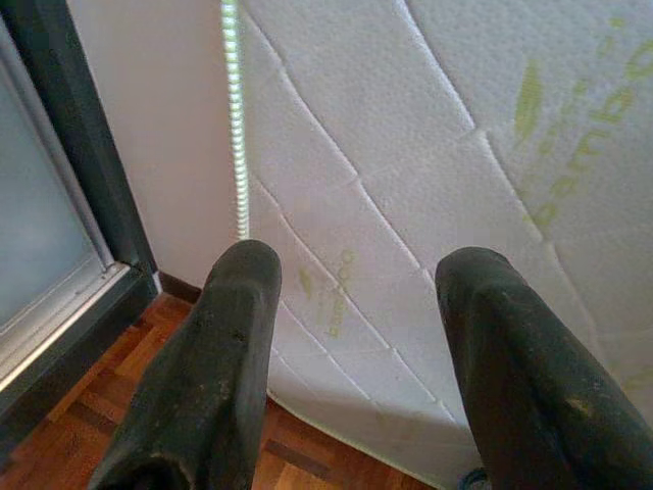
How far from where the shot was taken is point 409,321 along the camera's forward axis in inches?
17.24

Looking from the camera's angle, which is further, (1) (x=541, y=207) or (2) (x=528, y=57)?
(1) (x=541, y=207)

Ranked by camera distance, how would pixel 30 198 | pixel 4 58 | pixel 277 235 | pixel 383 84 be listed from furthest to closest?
pixel 30 198
pixel 4 58
pixel 277 235
pixel 383 84

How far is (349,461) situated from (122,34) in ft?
2.368

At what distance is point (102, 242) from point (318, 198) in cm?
59.9

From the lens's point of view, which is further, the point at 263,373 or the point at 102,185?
the point at 102,185

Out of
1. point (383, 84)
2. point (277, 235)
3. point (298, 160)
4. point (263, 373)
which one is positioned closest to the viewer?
point (263, 373)

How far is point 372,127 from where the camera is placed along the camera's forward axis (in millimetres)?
301

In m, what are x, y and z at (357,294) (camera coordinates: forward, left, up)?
(0.444, -0.029, -0.053)

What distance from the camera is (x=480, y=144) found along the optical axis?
278 millimetres

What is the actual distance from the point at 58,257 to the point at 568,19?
81.8cm

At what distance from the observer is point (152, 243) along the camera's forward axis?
2.663ft

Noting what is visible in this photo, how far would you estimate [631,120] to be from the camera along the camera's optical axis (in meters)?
0.234

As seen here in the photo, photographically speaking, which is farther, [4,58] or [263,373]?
[4,58]

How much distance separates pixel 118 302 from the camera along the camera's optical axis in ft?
2.649

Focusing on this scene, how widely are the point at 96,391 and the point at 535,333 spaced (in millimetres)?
877

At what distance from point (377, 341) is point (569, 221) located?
263 millimetres

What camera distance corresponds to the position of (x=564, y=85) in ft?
0.771

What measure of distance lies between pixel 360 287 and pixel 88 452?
0.595 m

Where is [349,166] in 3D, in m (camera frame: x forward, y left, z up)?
(0.334, -0.015, 0.062)

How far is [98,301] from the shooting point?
0.786 metres

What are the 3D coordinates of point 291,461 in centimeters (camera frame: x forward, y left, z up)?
(70.9, 6.8, -37.2)

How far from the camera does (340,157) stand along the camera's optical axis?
0.332 meters
